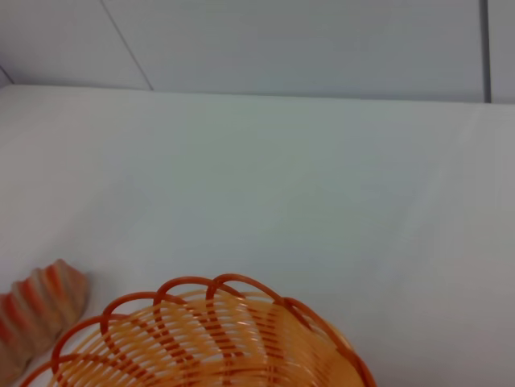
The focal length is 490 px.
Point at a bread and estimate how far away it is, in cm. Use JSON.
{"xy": [37, 311], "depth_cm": 37.7}
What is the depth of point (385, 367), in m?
0.284
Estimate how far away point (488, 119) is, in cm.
39.6
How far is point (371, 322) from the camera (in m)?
0.306
